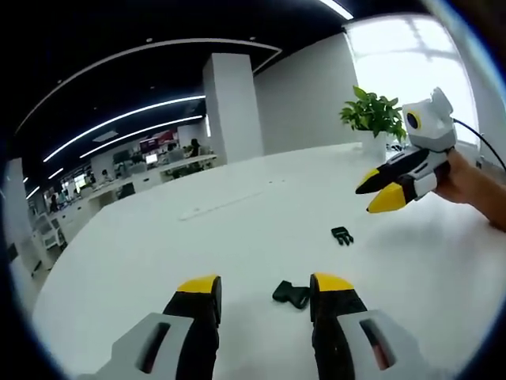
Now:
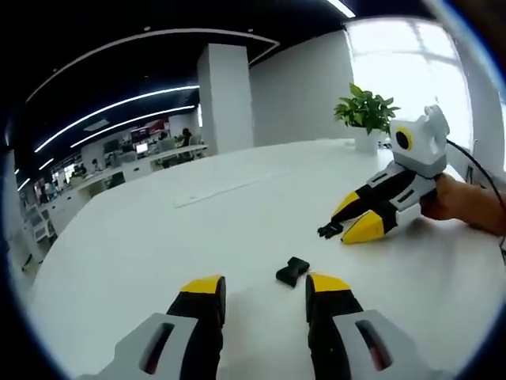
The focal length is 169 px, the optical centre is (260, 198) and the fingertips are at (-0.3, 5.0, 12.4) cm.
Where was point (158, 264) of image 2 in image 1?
[159, 275]
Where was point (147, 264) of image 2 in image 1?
[149, 276]
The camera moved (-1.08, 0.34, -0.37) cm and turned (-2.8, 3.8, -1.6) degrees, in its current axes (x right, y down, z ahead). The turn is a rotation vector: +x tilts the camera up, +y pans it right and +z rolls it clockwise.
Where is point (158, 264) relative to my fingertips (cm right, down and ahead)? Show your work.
Same point in image 1: (159, 275)
Lens distortion: too large to triangulate
Estimated depth ≈ 16.0 cm
Right of the camera ≈ -11.9 cm
Down from the camera ≈ 7.6 cm
Offset = (right, down, depth) - fingertips = (-11.9, 7.6, 16.0) - (-0.3, 5.0, 12.4) = (-11.6, 2.6, 3.6) cm
Between the fingers? no
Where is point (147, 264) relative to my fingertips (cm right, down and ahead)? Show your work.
Same point in image 1: (149, 276)
Lens distortion: too large to triangulate
Estimated depth ≈ 15.7 cm
Right of the camera ≈ -13.5 cm
Down from the camera ≈ 7.9 cm
Offset = (right, down, depth) - fingertips = (-13.5, 7.9, 15.7) - (-0.3, 5.0, 12.4) = (-13.2, 2.9, 3.3) cm
Between the fingers? no
